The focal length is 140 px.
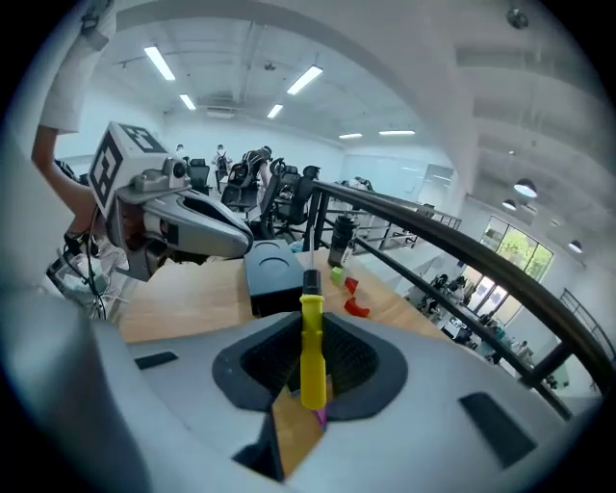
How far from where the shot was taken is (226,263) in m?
0.452

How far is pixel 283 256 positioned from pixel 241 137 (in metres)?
6.452

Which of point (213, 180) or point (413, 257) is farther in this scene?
point (213, 180)

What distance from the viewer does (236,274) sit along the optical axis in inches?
16.39

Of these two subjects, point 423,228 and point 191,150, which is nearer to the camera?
point 423,228

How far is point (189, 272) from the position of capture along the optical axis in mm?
365

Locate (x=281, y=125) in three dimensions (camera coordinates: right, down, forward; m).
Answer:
(-1.228, -4.755, 4.952)

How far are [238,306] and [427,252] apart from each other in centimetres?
434.0

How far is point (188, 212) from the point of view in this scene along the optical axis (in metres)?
0.113

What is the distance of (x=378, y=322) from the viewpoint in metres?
0.351

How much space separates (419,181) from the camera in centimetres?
395.3

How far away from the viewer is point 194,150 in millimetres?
4061

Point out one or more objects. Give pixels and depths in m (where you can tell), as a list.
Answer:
- open black box (273,275): 0.347 m
- screwdriver (313,358)

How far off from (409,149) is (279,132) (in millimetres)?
5016

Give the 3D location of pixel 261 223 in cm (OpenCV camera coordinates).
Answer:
(-44.8, -15.9, 124.9)

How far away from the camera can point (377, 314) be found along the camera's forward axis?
0.376m

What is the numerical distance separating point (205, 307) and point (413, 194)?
5622 mm

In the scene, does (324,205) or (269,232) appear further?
(269,232)
